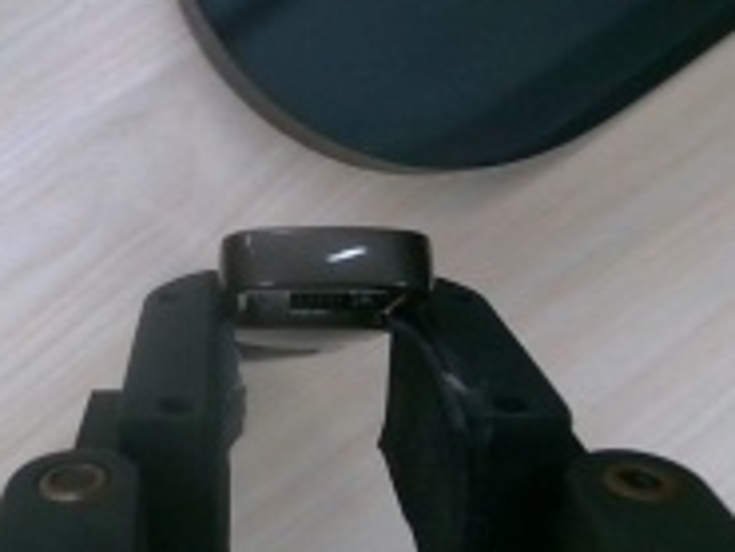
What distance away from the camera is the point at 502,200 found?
0.268 metres

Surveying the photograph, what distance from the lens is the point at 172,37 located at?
24.2cm

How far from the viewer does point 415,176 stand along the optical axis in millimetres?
261

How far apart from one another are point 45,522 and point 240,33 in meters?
0.202

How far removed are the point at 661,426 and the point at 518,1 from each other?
0.449 feet

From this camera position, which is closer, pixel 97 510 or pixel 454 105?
pixel 97 510

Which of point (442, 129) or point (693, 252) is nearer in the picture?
point (442, 129)

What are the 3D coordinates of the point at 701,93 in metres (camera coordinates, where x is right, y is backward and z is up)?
(0.099, -0.281, 0.055)

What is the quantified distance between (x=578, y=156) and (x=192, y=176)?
4.56 inches

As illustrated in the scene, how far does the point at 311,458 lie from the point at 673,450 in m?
0.114

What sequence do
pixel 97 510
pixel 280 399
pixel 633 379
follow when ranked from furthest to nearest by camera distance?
pixel 633 379, pixel 280 399, pixel 97 510

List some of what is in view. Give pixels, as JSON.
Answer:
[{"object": "dark fob", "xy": [323, 264]}]

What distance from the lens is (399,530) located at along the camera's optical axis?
0.265 m

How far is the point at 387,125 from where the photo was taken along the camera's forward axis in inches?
10.11

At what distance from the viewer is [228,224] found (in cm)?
24.8

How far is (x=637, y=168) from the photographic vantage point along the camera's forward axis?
277 millimetres

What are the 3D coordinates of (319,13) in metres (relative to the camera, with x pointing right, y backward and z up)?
(-0.014, -0.250, 0.075)

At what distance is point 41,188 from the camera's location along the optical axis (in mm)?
235
